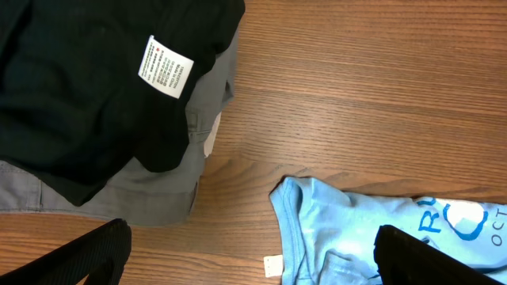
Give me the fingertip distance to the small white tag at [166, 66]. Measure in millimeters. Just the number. 111
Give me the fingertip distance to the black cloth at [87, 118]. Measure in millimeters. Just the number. 143
